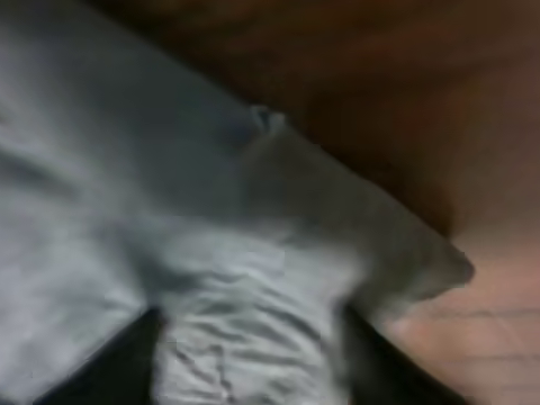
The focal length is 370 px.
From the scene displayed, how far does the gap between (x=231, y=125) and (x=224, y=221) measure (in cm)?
2.6

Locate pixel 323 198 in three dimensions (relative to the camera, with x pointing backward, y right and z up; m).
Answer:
(-0.085, 0.012, 0.001)

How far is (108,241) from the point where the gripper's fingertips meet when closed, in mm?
46

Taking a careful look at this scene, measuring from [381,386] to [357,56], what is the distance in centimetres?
5.9

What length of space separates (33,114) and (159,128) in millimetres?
30

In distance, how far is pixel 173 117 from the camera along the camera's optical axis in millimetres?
77

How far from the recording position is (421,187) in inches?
3.23

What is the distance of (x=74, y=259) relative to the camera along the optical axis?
0.11 meters

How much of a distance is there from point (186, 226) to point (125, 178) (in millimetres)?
19

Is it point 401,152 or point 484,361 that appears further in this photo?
point 484,361

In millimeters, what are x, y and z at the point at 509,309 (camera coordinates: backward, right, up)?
(-100, 63, -28)

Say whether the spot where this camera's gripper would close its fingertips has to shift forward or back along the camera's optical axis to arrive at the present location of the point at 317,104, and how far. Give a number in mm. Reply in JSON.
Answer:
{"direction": "back", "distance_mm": 21}

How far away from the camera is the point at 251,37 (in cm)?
6.8

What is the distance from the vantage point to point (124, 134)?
0.265ft

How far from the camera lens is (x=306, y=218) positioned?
0.09 meters

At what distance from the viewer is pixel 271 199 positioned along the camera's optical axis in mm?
87

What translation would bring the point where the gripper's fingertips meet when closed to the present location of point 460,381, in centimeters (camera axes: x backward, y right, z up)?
(-2.9, 6.9, -2.4)

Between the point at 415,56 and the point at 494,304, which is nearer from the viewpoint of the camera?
the point at 415,56

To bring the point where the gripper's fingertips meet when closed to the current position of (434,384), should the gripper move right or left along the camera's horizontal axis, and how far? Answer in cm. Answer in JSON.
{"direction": "right", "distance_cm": 3.4}

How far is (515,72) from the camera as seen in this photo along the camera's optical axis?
6.6cm

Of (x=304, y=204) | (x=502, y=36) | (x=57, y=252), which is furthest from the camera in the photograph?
(x=57, y=252)

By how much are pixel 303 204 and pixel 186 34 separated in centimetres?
4.4

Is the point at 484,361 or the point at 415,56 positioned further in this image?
the point at 484,361

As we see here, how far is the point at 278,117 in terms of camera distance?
0.249 ft

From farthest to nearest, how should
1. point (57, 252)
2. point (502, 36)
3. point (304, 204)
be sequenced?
point (57, 252) > point (304, 204) > point (502, 36)

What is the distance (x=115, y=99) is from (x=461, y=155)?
73mm

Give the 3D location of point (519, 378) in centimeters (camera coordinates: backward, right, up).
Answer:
(-11.7, 7.7, -5.4)
